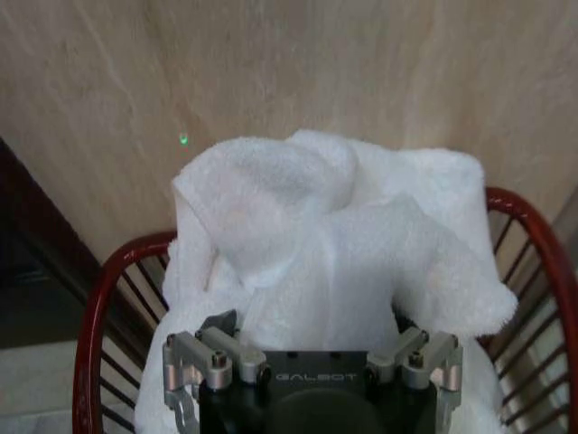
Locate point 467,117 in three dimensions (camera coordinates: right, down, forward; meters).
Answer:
(0.153, -0.068, 0.251)

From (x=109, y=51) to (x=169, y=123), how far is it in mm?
56

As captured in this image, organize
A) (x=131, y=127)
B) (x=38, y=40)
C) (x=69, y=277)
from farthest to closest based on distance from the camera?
(x=69, y=277) → (x=131, y=127) → (x=38, y=40)

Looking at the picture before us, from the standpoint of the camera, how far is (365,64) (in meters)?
0.224

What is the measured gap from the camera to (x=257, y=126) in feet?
0.836

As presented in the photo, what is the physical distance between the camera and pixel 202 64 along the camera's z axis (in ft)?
0.726

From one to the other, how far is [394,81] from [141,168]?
233 millimetres

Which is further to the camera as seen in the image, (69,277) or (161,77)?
(69,277)

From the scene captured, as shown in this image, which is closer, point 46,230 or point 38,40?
point 38,40

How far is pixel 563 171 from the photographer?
0.931 feet

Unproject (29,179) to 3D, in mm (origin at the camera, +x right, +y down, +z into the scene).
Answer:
(-234, -29, 263)

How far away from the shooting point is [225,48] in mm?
215

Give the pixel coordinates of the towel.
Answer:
(334, 235)

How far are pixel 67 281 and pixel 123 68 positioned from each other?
226 mm

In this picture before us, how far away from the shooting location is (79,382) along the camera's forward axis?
0.756ft

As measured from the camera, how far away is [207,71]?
225mm

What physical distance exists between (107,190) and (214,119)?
13.1 centimetres

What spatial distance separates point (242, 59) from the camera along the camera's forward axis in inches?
8.64
